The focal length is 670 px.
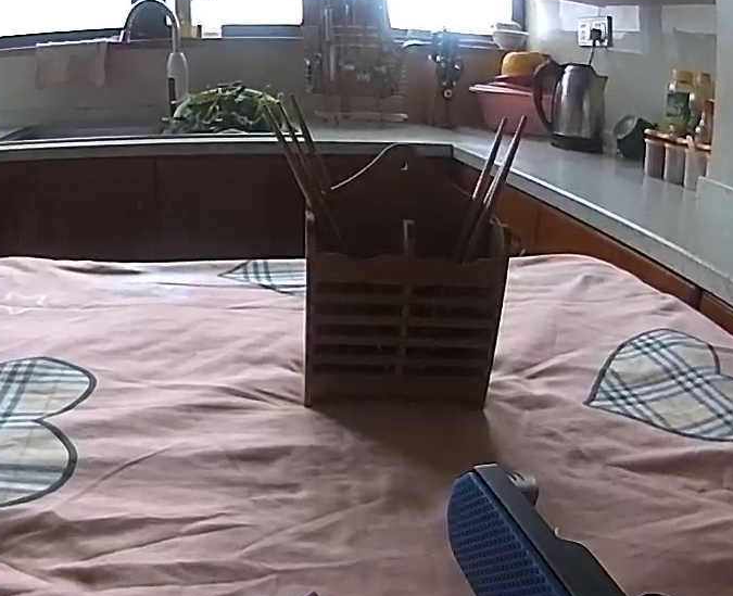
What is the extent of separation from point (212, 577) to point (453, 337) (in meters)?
0.251

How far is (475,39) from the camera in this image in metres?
2.175

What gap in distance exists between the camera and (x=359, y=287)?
466 millimetres

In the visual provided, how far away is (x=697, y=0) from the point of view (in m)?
1.348

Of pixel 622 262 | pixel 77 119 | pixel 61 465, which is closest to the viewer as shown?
pixel 61 465

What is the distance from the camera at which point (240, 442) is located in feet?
1.402

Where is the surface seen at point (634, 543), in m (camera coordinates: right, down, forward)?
(0.166, 0.139, 0.354)

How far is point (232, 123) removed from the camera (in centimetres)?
163.5

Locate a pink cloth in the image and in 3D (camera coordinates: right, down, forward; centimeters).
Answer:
(179, 491), at (-10.5, 11.4, 37.0)

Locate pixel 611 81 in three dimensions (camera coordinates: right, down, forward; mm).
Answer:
(731, -584, 1757)

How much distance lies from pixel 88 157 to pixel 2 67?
2.298ft

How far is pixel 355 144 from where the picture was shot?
1544 mm

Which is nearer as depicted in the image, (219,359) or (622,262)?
(219,359)

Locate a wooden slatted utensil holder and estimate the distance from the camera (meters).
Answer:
(402,315), 0.477 meters

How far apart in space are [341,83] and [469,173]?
1.836 feet

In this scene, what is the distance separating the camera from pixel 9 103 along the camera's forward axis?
5.843ft

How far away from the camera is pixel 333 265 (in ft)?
1.505

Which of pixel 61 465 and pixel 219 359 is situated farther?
pixel 219 359

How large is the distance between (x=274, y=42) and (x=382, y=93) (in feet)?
1.218

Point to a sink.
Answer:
(77, 134)
